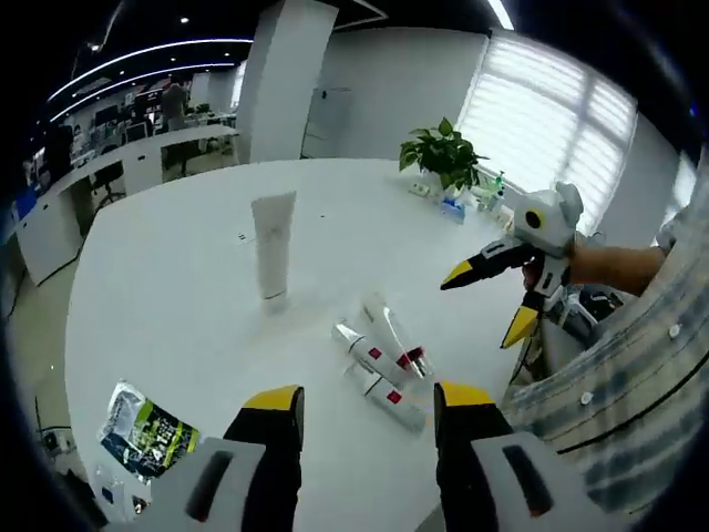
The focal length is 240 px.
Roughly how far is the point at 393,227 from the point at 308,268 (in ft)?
1.04

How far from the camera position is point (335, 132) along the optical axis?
278.8 centimetres

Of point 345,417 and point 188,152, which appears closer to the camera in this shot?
point 345,417

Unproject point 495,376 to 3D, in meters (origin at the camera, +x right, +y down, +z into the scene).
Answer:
(0.231, 0.169, 0.344)

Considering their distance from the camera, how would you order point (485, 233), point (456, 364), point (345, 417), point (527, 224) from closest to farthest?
point (527, 224) → point (345, 417) → point (456, 364) → point (485, 233)

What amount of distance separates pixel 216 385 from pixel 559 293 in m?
0.42

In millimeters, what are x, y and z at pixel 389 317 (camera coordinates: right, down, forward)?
(36, 54, 344)

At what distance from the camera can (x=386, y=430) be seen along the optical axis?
0.25m

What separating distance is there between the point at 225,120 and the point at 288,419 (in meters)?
5.15

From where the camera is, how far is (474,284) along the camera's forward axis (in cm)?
54.7

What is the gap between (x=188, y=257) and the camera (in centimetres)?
37.6

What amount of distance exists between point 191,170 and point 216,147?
1.18m

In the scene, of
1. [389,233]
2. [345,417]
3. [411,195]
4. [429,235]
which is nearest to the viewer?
[345,417]

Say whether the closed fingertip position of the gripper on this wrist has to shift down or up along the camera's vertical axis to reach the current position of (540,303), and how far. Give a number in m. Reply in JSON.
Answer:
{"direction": "up", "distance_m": 0.028}

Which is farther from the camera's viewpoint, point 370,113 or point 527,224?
point 370,113

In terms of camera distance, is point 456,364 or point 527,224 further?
point 456,364

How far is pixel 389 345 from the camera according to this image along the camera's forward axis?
0.33 metres

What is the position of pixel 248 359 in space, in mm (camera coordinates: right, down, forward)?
(-157, 106, 275)

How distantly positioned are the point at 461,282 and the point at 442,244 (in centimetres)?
42.5

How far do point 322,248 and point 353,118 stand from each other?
290.1cm

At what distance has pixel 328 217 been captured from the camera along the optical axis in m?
0.61

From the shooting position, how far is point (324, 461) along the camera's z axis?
20.4cm

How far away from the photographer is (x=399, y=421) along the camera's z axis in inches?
10.29

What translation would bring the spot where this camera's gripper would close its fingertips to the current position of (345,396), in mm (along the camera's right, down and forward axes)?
(-23, 97, 150)

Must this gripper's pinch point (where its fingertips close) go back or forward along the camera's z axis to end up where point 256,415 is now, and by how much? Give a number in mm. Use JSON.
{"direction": "back", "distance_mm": 49}

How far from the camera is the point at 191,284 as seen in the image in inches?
13.11

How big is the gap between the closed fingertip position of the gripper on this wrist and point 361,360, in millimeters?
183
